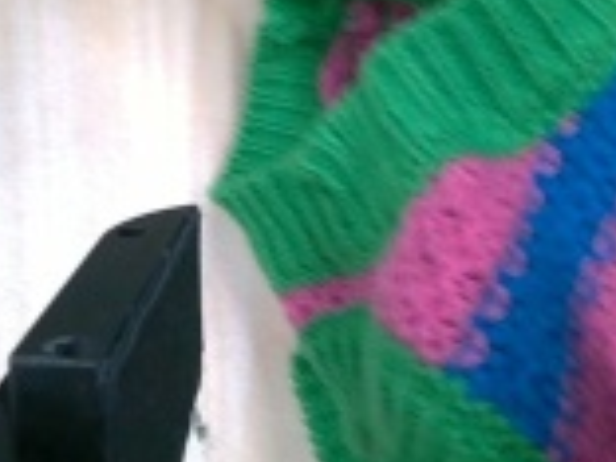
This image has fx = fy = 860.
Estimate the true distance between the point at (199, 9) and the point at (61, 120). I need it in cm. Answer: 4.2 centimetres.
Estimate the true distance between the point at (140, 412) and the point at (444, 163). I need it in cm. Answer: 7.6 centimetres.
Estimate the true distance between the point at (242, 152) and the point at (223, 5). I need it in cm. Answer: 4.5 centimetres.
